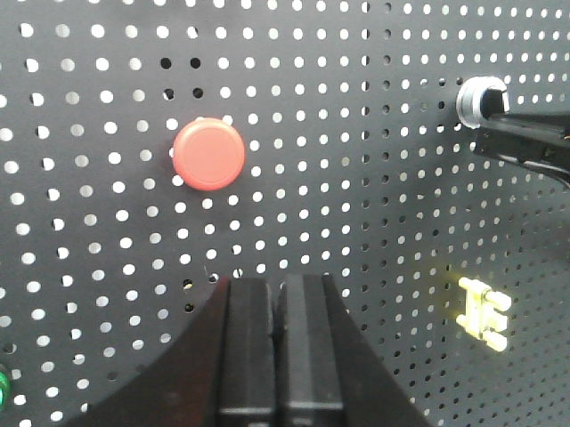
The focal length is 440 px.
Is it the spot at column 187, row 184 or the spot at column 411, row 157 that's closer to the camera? spot at column 187, row 184
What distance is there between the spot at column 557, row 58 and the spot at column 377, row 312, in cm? 25
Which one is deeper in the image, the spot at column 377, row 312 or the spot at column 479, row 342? spot at column 479, row 342
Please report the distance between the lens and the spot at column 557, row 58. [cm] 35
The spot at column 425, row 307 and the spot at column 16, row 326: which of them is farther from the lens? spot at column 425, row 307
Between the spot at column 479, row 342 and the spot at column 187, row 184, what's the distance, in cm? 30
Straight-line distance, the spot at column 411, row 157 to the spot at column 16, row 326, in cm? 26
